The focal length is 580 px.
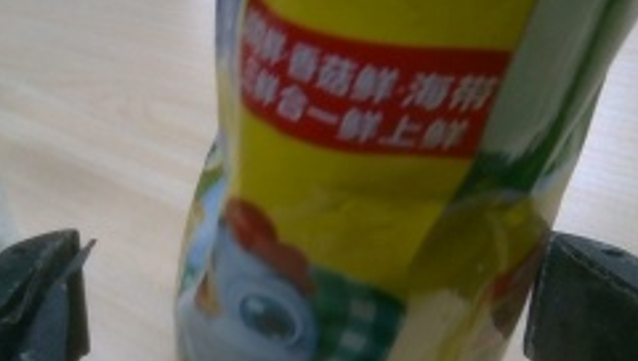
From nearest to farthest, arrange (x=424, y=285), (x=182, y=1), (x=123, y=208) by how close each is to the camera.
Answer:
1. (x=424, y=285)
2. (x=123, y=208)
3. (x=182, y=1)

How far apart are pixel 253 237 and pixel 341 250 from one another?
0.043 feet

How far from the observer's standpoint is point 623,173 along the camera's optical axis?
0.26 m

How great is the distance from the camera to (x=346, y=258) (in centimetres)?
8.3

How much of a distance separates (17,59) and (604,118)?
14.12 inches

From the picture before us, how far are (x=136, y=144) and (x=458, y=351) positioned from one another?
0.22m

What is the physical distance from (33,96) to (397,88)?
32.3 cm

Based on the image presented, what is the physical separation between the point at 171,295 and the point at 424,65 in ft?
0.50

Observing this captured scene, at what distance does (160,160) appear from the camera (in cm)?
27.2

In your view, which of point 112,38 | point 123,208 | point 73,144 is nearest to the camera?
point 123,208

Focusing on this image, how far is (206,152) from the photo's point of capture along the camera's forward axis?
27.9 centimetres

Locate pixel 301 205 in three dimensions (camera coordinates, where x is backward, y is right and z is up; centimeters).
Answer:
(-8.0, -0.3, -0.4)

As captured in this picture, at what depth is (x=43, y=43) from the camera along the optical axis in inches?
16.00

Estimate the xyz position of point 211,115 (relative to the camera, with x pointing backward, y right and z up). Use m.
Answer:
(-0.310, -0.059, 0.035)

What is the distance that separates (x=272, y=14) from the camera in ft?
0.23

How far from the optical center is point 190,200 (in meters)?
0.24

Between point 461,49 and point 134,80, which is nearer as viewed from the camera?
point 461,49

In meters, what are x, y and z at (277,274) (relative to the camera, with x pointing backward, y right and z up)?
(-0.087, -0.006, -0.014)

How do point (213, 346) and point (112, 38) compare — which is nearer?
point (213, 346)

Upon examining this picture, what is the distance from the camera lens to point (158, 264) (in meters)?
0.21

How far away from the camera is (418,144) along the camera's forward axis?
0.243 feet

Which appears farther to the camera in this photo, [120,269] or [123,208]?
[123,208]
